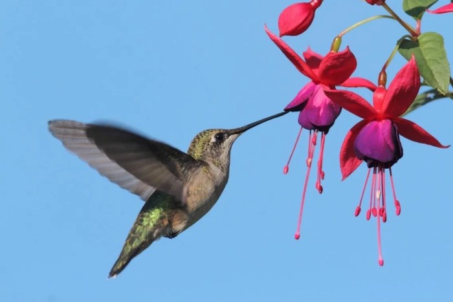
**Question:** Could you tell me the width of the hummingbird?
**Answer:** 6.5 cm

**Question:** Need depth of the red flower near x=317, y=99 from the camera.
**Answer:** 28.7 cm

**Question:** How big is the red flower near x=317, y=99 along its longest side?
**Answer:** 6.0 cm

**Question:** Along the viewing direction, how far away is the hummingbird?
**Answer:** 31.6 cm

